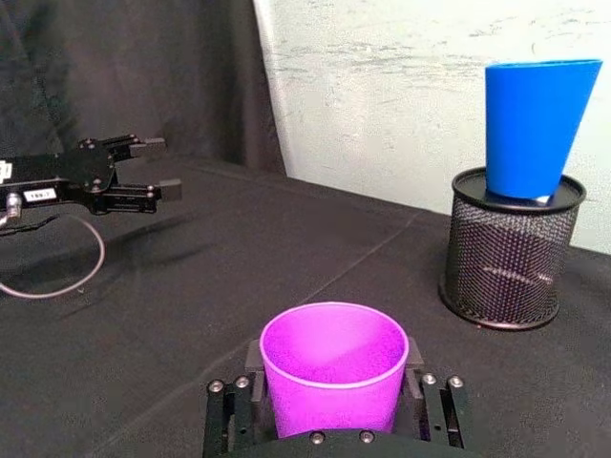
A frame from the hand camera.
Prompt: The surface at [220, 50]: how much farther than the surface at [588, 219]? (in m)
Response: 0.255 meters

Prompt: Can you see whether the surface at [144, 164] or the surface at [84, 168] is farther from the camera?
Response: the surface at [144, 164]

Prompt: How far does the camera sit from the surface at [209, 63]? (in m)
Response: 0.825 meters

Prompt: What's the as-the-crow-flies distance from the surface at [165, 368] to the surface at [515, 191]? (in m)
Response: 0.266 meters

